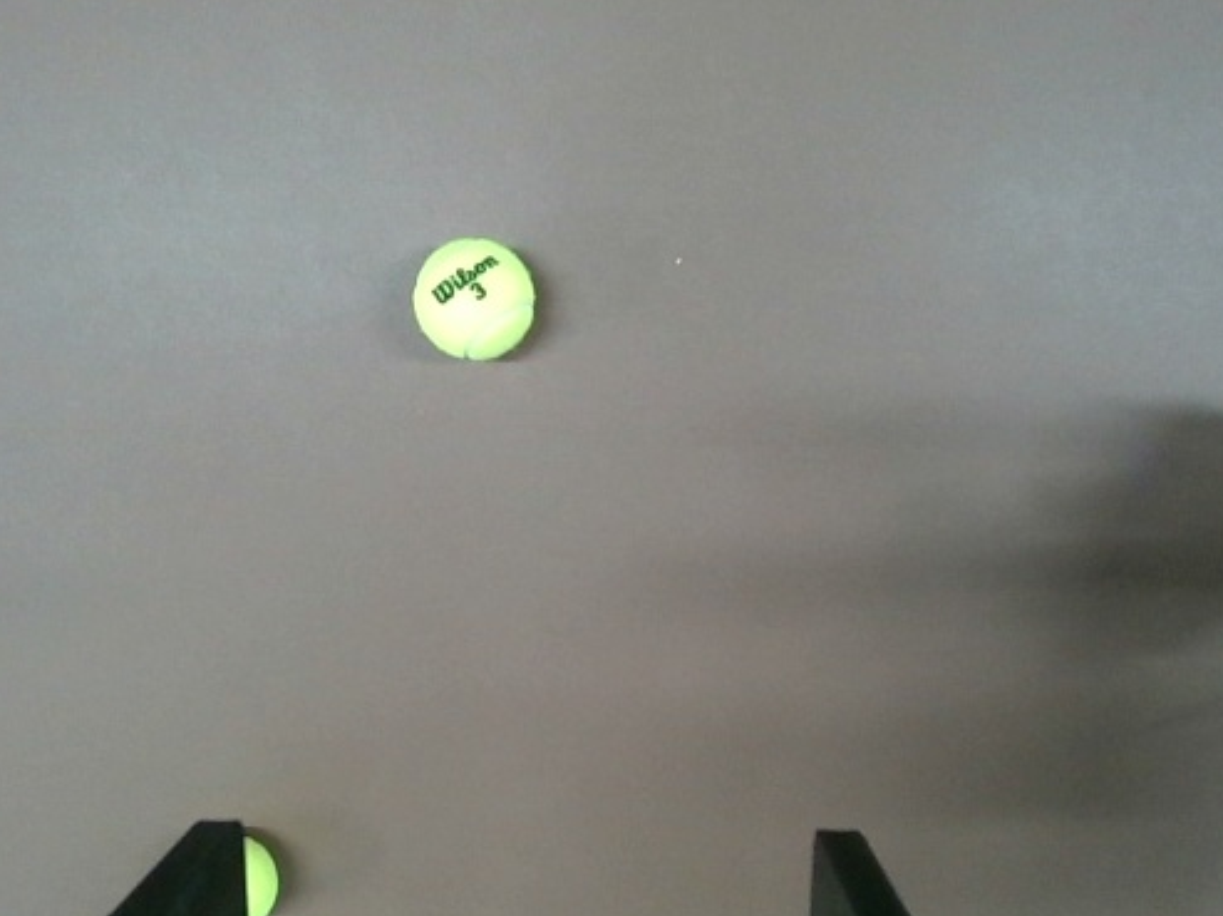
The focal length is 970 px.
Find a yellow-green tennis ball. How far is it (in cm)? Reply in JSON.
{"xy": [475, 284], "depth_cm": 52.6}
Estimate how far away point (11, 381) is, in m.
0.600
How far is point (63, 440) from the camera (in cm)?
60.8
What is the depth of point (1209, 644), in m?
0.629
